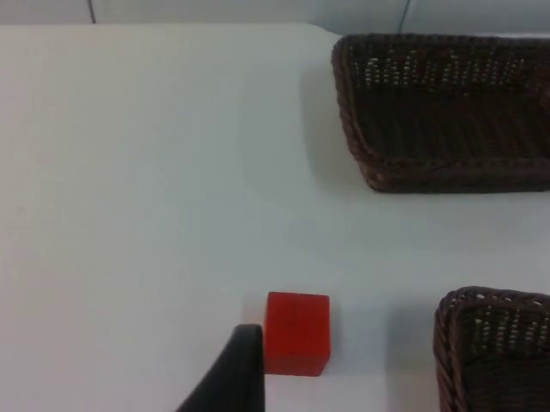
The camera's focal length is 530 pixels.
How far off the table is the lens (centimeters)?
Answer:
41.5 cm
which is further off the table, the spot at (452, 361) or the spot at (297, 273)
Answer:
the spot at (452, 361)
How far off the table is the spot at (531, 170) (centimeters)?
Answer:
6.4 cm
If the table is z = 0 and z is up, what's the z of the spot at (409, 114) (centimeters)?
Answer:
1.7 cm
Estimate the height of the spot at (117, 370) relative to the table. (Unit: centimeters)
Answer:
0.0 cm
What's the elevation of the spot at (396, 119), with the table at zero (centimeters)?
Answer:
1.7 cm
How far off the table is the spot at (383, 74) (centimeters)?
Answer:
3.5 cm
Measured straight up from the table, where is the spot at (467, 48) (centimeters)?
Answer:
6.6 cm
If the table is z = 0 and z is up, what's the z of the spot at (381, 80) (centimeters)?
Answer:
2.8 cm
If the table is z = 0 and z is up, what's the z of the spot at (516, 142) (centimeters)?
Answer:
1.9 cm
